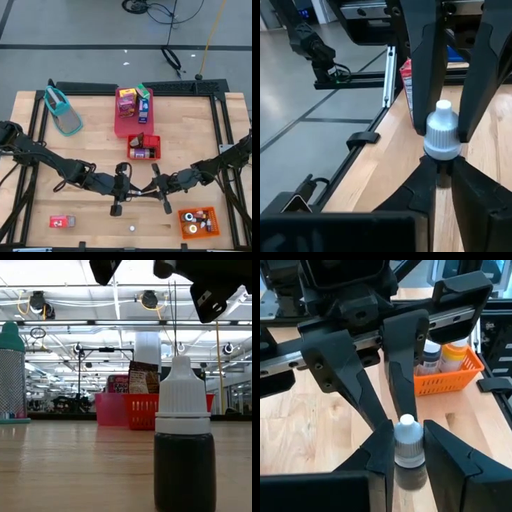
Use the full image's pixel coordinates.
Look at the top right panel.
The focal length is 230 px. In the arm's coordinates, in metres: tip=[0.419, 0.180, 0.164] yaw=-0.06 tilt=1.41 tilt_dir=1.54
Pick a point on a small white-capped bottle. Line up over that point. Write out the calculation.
Small white-capped bottle: pixel (442, 131)
Going straight down, the gripper lands at: (440, 165)
Error right in the picture: about 0.002 m
Error up in the picture: about -0.007 m, ignoring height (the point only appears above the landing spot because of the viewpoint)
Picture right, in the arm's axes = (cos(yaw), sin(yaw)) = (cos(-0.06), sin(-0.06)) = (0.998, -0.060)
Picture up, in the arm's axes = (-sin(yaw), cos(yaw)) = (0.060, 0.998)
Move = error right * picture right + error up * picture up = 0.002 * (0.998, -0.060) + (-0.007) * (0.060, 0.998) = (0.002, -0.007) m
Target = tip + move = (0.419, 0.180) + (0.002, -0.007) = (0.421, 0.173) m
Length of the move = sqrt(0.002^2 + (-0.007)^2) = 0.007 m
Lined up to begin with (within 0.02 m)? 0.007 < 0.02, so yes
